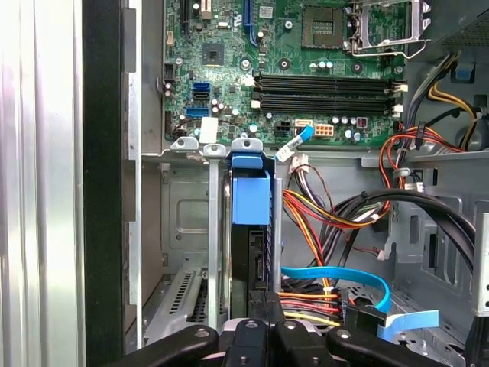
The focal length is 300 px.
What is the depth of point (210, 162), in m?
0.170
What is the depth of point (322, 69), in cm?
30.4
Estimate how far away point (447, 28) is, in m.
0.259
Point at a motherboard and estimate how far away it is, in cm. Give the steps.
Position in the image: (263, 69)
Opposite edges: (163, 73), (403, 73)
Size in pixels = 403 - 163 = 240 px
Physical size ~ 24.2 cm
Distance from the camera = focal length * physical size / size in pixels = 300 * 24.2 / 240 = 30.2 cm
